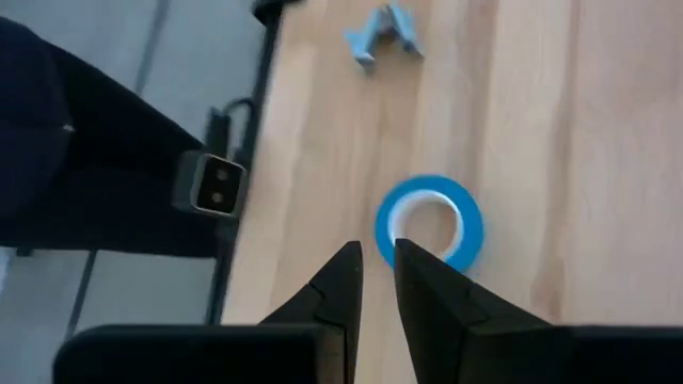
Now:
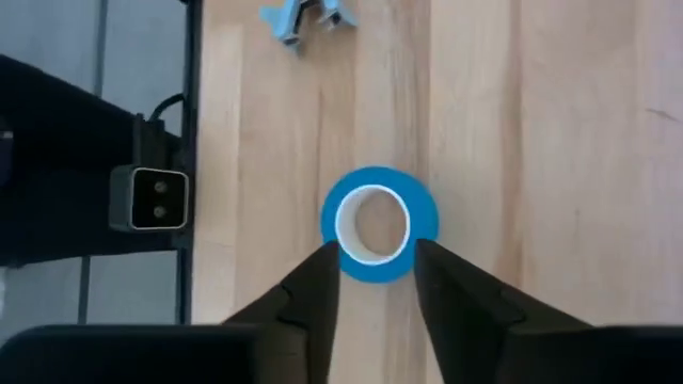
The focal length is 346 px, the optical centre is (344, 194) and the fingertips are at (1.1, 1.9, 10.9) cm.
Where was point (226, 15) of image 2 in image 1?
[304, 36]
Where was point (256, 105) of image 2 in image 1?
[321, 116]
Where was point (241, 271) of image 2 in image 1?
[282, 268]
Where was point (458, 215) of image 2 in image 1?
[503, 229]
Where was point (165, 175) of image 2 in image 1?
[227, 165]
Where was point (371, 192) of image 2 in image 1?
[424, 199]
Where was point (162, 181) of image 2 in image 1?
[224, 170]
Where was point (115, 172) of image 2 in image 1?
[186, 154]
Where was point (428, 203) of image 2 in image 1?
[479, 213]
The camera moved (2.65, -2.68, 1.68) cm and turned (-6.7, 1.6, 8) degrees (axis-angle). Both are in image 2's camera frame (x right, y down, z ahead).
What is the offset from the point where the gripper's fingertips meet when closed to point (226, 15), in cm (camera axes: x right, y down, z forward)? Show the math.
In image 1: (304, 36)
Lens distortion: small
Corrected for the turn = (304, 36) rotated by (6.7, -1.6, -8) degrees = (265, -8)
Shift in x = 265 - 226 = 39 px
Pixels from centre = 265 - 344 = -79 px
Depth = (focal length · move right - pixels from centre · move ahead) / shift = (346 · 2.65 - (-79) · 1.68) / 39 = (916.9 - (-132.72)) / 39 = 1049.62 / 39 = 26.9 cm
Right of the camera = (x - centre x) · depth / focal length = (226 - 344) · 26.9 / 346 = -9.2 cm
Down from the camera = (y - centre y) · depth / focal length = (15 - 194) · 26.9 / 346 = -13.9 cm
From the fingertips = (right, down, depth) - fingertips = (-9.2, -13.9, 26.9) - (1.1, 1.9, 10.9) = (-10.3, -15.8, 16.0) cm
Would closing now pinch that exact spot? no
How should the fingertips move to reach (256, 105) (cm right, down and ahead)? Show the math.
In image 1: (321, 116)
Lens distortion: small
Corrected for the turn = (321, 116) rotated by (6.7, -1.6, -8) degrees = (296, 77)
Shift in x = 296 - 256 = 40 px
Pixels from centre = 296 - 344 = -48 px
Depth = (focal length · move right - pixels from centre · move ahead) / shift = (346 · 2.65 - (-48) · 1.68) / 40 = (916.9 - (-80.64)) / 40 = 997.54 / 40 = 24.9 cm
Right of the camera = (x - centre x) · depth / focal length = (256 - 344) · 24.9 / 346 = -6.3 cm
Down from the camera = (y - centre y) · depth / focal length = (105 - 194) · 24.9 / 346 = -6.4 cm
From the fingertips = (right, down, depth) - fingertips = (-6.3, -6.4, 24.9) - (1.1, 1.9, 10.9) = (-7.4, -8.3, 14.0) cm
Would closing now pinch that exact spot? no
